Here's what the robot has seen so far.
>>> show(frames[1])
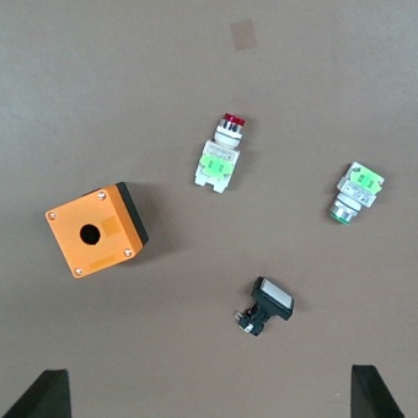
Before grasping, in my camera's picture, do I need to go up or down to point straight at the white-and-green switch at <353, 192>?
Up in the wrist-cam view.
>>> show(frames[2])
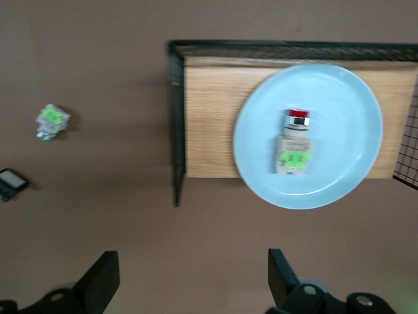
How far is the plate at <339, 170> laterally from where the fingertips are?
Should be 18.3 cm to the right.
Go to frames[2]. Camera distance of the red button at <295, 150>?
29.9 cm from the camera.
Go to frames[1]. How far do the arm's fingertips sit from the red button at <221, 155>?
approx 35.7 cm
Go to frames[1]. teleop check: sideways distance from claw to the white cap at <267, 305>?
3.6 cm to the right or so.
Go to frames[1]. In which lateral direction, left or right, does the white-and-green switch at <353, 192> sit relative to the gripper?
Right.
